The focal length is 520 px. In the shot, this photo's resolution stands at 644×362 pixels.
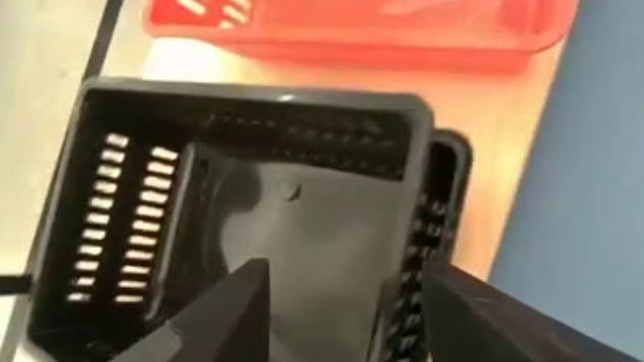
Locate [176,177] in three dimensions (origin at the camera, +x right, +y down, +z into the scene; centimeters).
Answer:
(-7.2, -0.2, 25.1)

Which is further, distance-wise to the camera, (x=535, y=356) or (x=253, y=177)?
(x=253, y=177)

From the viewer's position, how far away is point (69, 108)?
5.149ft

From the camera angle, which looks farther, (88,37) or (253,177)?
(88,37)

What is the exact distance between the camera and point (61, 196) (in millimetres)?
210

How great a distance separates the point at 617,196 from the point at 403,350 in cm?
12.6

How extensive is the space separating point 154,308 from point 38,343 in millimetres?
55

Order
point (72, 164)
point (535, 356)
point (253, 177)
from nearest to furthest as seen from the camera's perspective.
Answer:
point (535, 356), point (72, 164), point (253, 177)

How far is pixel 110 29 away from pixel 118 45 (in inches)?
2.80

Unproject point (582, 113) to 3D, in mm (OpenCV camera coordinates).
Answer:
(113, -29, 228)

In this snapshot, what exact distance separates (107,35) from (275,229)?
1533mm

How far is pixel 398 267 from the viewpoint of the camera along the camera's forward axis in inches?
5.64

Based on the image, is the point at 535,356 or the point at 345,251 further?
the point at 345,251

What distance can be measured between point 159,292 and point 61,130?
1525mm

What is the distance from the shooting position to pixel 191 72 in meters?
0.26

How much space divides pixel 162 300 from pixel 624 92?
0.23m

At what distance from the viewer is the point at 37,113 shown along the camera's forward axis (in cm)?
162.4

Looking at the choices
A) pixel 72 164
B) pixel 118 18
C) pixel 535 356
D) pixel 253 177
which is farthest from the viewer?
pixel 118 18

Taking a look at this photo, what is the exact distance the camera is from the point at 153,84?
19.3 cm

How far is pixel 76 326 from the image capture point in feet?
0.72

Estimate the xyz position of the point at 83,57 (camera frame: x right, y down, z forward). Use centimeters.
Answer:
(-74.7, -38.4, 157.8)

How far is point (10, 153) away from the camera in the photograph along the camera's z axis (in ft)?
5.42

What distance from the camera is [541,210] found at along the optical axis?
0.748 ft
